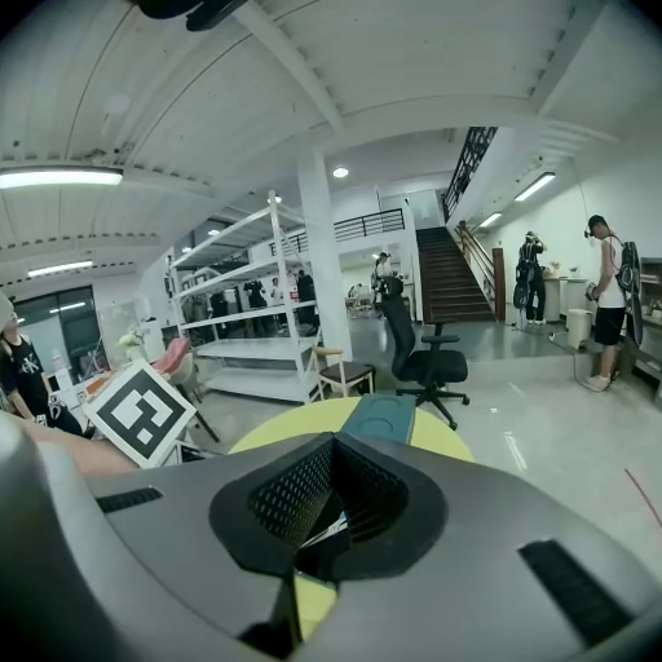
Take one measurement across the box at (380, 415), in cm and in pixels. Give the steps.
Actual size ≈ 15.0 cm
Edge pixels: (352, 411), (414, 421)
Apparent size = √((414 - 352)² + (421 - 411)²) = 63 px
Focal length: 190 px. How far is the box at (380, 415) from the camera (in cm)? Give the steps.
Depth = focal length × actual size / apparent size = 190 × 15.0 / 63 = 45.2 cm
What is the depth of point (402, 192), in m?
5.82
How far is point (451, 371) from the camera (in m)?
1.19
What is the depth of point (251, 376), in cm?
221.9
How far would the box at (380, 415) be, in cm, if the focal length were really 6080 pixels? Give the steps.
Depth = focal length × actual size / apparent size = 6080 × 15.0 / 63 = 1447.6 cm
